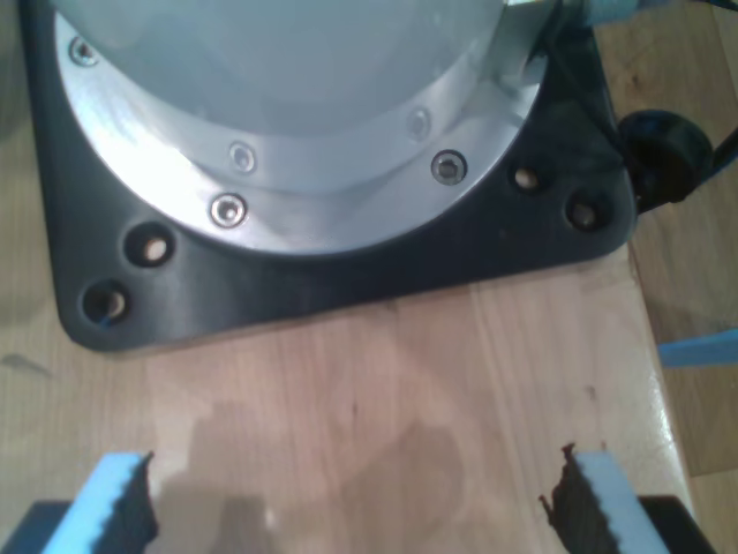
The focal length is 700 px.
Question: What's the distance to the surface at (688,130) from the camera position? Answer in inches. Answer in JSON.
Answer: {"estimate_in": 7}

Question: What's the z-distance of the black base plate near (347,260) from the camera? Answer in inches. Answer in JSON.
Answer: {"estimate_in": 7}

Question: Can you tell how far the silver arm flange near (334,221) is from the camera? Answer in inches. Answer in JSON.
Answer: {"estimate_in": 6}

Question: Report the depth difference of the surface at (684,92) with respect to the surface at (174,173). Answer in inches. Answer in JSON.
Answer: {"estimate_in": 36}

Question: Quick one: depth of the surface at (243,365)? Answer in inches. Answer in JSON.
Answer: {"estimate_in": 7}

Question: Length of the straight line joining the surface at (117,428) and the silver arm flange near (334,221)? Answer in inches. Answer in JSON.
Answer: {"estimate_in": 3}

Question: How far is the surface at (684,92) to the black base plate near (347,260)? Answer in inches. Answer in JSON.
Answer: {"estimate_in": 42}

